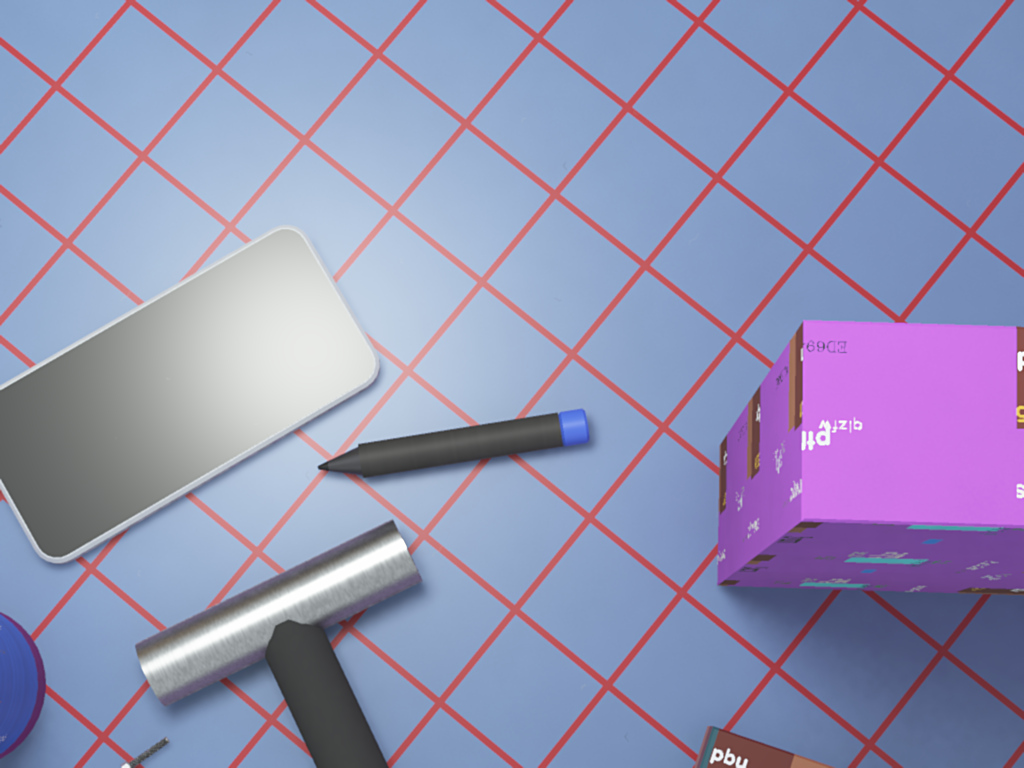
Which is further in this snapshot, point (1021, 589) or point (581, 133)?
point (581, 133)

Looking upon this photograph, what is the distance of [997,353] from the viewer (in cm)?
61.2

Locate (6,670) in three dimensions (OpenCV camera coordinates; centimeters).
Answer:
(-18.3, 10.4, 80.8)

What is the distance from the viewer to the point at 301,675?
84.8 cm

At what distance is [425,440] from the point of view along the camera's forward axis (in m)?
0.874

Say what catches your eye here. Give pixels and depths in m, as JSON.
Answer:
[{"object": "phone", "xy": [178, 393], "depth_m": 0.882}, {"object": "marker", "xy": [463, 444], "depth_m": 0.873}]

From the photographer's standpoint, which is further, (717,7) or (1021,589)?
(717,7)

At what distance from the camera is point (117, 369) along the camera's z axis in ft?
2.899

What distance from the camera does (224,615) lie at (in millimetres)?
852

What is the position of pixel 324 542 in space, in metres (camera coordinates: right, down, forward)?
(-0.074, 0.063, 0.881)

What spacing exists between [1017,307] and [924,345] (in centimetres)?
29.5

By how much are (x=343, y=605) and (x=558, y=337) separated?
138 mm

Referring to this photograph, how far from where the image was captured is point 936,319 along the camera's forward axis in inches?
35.15

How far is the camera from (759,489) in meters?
0.722

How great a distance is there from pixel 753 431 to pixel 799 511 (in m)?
0.138

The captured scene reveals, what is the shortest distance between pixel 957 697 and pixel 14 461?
1.250ft

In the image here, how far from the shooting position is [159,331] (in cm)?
88.6
